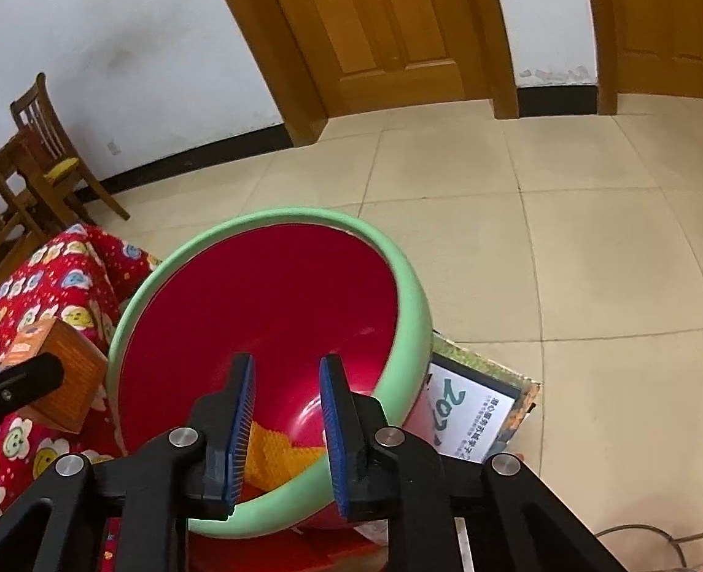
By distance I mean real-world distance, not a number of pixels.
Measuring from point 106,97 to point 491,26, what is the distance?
1.858 m

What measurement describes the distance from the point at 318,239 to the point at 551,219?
0.854 metres

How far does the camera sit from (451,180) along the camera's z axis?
1.139m

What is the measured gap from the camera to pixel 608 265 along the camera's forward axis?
76.6cm

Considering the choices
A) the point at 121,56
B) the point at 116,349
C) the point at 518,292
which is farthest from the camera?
the point at 121,56

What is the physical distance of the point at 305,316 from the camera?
1.200 feet

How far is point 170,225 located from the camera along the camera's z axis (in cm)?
150.9

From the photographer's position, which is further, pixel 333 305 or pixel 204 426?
pixel 333 305

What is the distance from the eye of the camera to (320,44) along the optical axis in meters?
1.419

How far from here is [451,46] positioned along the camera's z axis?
1.306 metres

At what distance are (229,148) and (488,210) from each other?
1.263m

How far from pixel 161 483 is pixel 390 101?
5.745ft

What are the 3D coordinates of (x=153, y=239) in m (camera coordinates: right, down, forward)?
(-0.847, -0.198, 1.472)

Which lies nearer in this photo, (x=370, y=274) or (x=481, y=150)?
(x=370, y=274)

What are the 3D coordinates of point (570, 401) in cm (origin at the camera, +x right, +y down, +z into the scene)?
(42.1, 21.7, 60.9)

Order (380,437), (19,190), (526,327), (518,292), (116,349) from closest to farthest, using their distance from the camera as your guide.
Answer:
(380,437)
(116,349)
(526,327)
(518,292)
(19,190)

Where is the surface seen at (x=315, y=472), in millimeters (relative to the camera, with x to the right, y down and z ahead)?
(-13, 80, 150)

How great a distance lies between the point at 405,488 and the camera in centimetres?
6.6

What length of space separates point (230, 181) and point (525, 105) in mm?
1290

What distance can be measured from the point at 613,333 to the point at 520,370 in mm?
230

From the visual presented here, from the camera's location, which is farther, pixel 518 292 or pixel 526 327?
pixel 518 292

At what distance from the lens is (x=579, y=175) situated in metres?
0.984

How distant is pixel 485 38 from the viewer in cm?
108.3
